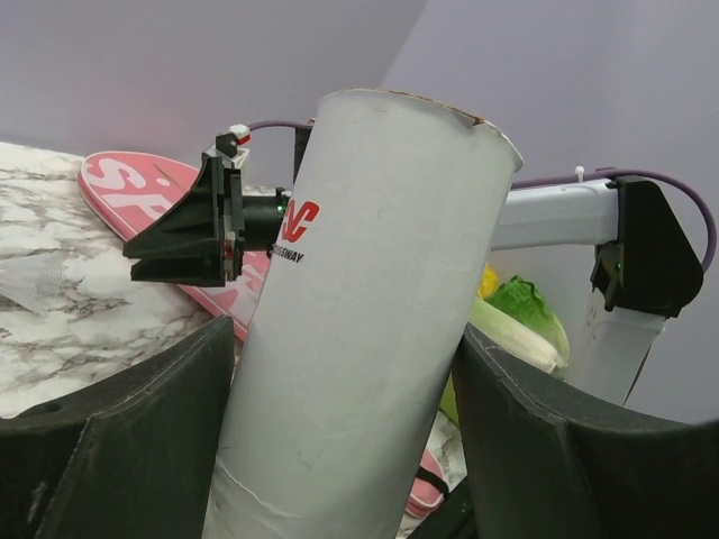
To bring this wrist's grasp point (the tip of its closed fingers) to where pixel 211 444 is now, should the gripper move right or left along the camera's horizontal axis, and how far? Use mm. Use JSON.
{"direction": "left", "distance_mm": 36}

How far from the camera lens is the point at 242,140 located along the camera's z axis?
0.479m

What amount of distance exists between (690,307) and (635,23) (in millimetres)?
481

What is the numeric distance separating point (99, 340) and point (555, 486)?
1.568 feet

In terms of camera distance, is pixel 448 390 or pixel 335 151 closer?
pixel 335 151

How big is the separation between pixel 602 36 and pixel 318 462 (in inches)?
35.64

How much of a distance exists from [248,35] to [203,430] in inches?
30.62

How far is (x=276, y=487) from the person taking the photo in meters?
0.107

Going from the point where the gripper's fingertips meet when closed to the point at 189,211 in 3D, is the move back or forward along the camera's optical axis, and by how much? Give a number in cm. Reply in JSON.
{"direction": "forward", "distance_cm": 24.8}

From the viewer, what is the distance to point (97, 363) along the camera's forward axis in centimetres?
42.1

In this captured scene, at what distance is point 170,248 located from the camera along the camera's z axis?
0.378 metres

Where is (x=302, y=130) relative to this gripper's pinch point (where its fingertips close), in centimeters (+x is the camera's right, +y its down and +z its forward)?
(-5.3, -16.3, 29.0)

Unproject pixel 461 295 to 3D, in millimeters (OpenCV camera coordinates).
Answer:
(26, 6, 117)

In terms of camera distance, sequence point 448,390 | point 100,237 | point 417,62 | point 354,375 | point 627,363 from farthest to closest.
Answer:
point 417,62
point 448,390
point 100,237
point 627,363
point 354,375

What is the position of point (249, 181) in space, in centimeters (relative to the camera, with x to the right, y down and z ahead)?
(-24.8, -20.7, 97.0)

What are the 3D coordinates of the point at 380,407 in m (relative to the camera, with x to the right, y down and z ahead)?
(0.004, 0.033, 0.109)

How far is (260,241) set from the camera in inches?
17.08

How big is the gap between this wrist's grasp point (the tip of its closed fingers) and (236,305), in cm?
42.3

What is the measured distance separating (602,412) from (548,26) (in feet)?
3.034

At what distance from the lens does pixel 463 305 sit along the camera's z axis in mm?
120

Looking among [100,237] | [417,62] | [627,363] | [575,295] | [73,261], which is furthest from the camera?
[417,62]

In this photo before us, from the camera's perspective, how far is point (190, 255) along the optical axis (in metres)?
0.383

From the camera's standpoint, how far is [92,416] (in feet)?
0.238

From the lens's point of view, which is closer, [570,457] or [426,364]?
[570,457]

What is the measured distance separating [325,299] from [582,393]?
60 mm

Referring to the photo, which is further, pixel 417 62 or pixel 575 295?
pixel 417 62

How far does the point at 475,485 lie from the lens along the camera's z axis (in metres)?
0.116
